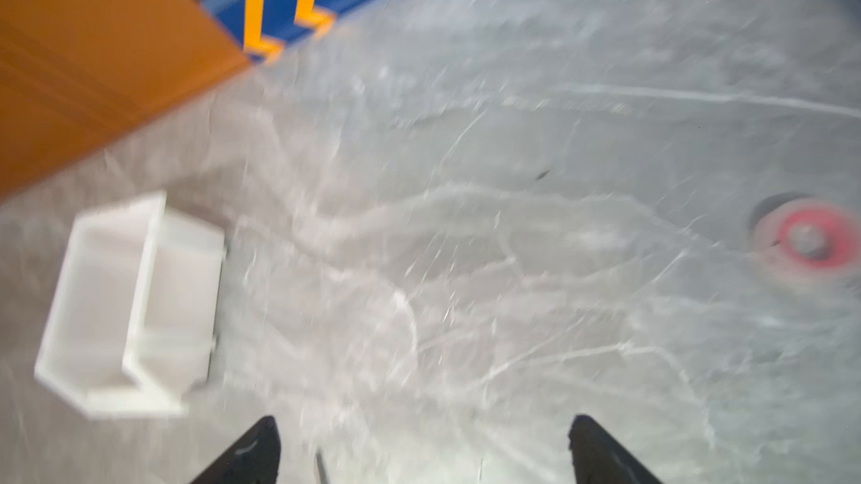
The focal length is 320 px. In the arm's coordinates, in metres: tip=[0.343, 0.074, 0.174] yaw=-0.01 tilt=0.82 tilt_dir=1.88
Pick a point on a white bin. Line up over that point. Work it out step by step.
White bin: pixel (100, 330)
Where the gripper would land: (491, 385)
Error right in the image ≈ -0.377 m
Error up in the image ≈ 0.043 m
Image right, in the arm's axes = (cos(yaw), sin(yaw)) = (cos(-0.01), sin(-0.01)) = (1.000, -0.010)
Image up, in the arm's axes = (-sin(yaw), cos(yaw)) = (0.010, 1.000)
Move = error right · image right + error up · image up = -0.377 · (1.000, -0.010) + 0.043 · (0.010, 1.000) = (-0.377, 0.047) m
Goal = tip + move = (0.343, 0.074) + (-0.377, 0.047) = (-0.034, 0.121) m
Distance to move = √((-0.377)² + 0.047²) = 0.380 m
Lined up before moving (within 0.02 m)? 0.380 ≥ 0.02, so no
